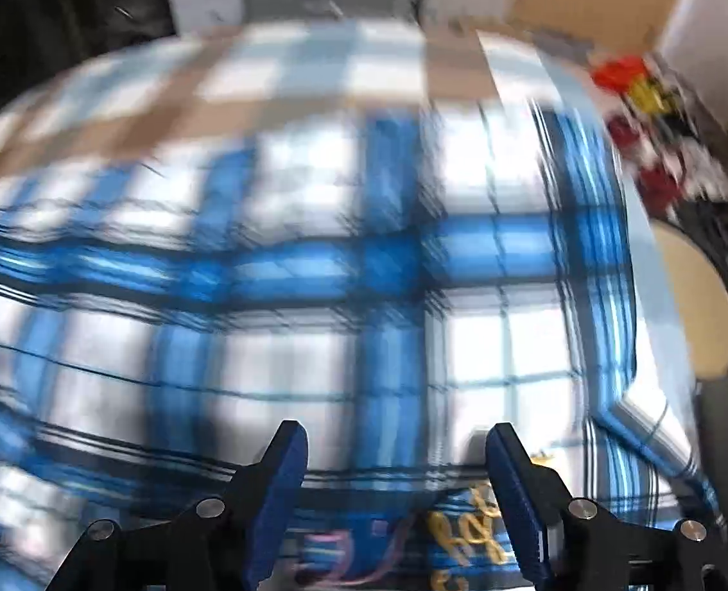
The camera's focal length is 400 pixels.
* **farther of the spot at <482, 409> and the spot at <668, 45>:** the spot at <668, 45>
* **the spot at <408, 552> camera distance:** 11.4 cm
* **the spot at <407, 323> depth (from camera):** 14.5 cm
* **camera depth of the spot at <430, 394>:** 13.5 cm
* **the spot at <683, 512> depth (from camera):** 11.1 cm
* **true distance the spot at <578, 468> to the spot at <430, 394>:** 6.7 cm
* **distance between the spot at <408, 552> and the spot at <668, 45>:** 215.5 cm
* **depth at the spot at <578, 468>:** 12.6 cm
